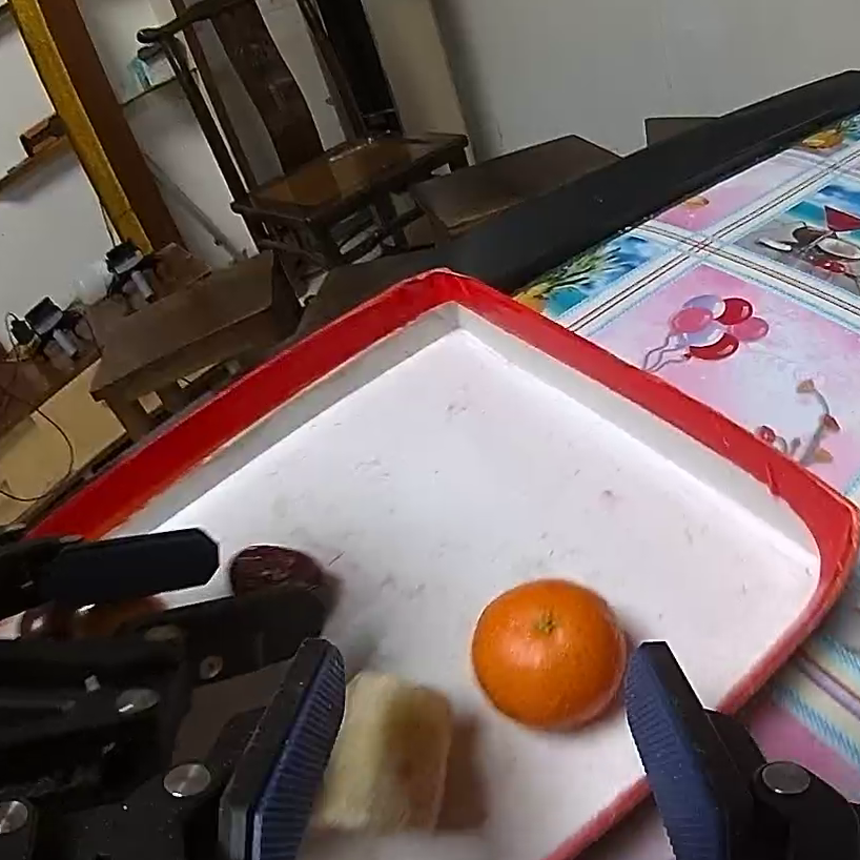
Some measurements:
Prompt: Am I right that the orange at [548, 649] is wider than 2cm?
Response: yes

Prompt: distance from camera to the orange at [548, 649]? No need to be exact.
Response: approx. 6in

